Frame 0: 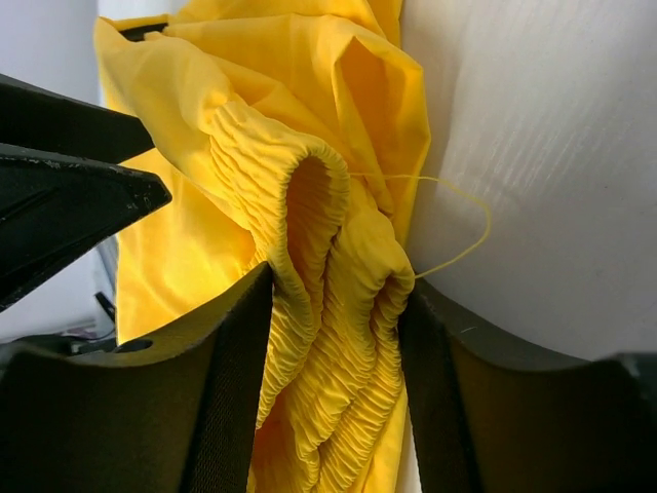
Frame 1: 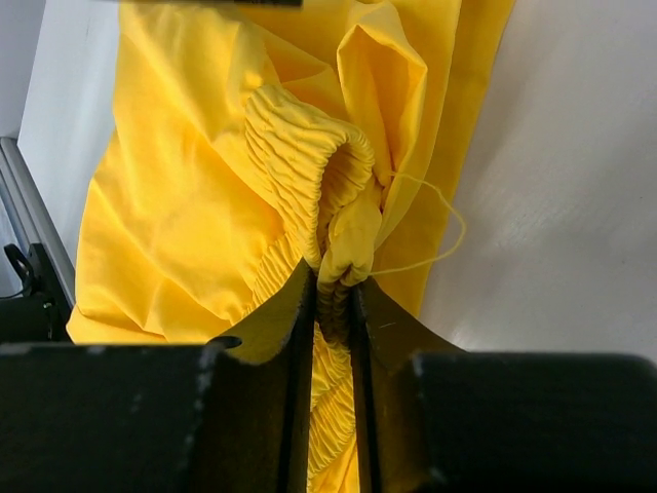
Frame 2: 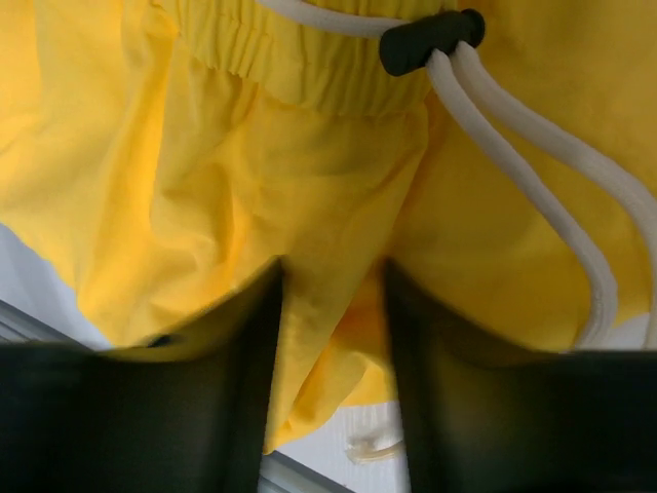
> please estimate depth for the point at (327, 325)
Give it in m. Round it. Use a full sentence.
Along the camera's viewing axis, the point at (327, 325) is 0.15 metres out.
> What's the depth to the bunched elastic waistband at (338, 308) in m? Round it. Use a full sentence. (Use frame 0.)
The estimated depth of the bunched elastic waistband at (338, 308) from the camera is 0.16 metres.
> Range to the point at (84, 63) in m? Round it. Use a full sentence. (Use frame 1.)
The photo places the point at (84, 63) at a depth of 0.42 metres.
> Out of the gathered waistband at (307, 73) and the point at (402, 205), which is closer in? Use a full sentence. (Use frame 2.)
The nearer to the camera, of the gathered waistband at (307, 73) and the point at (402, 205), is the gathered waistband at (307, 73).
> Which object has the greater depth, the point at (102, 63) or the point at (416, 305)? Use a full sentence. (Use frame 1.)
Of the two, the point at (102, 63) and the point at (416, 305), the farther is the point at (102, 63).
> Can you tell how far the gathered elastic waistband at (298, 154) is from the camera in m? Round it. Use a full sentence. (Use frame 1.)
The photo places the gathered elastic waistband at (298, 154) at a depth of 0.15 metres.
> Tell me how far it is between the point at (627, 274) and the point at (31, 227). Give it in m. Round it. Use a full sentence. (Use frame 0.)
The straight-line distance between the point at (627, 274) and the point at (31, 227) is 0.18 metres.
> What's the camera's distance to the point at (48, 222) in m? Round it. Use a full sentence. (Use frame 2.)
From where the picture was taken, the point at (48, 222) is about 0.21 metres away.
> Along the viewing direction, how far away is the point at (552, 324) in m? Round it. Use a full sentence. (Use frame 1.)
The point at (552, 324) lies at roughly 0.15 metres from the camera.
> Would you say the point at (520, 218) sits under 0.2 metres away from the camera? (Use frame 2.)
yes
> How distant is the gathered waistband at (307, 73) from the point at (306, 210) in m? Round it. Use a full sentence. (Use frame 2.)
A string stretched from the point at (306, 210) to the gathered waistband at (307, 73) would measure 0.05 metres.
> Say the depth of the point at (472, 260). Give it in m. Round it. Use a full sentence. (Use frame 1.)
Seen from the camera, the point at (472, 260) lies at a depth of 0.18 metres.
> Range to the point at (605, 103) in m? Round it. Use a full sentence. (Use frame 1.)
The range from the camera to the point at (605, 103) is 0.15 metres.
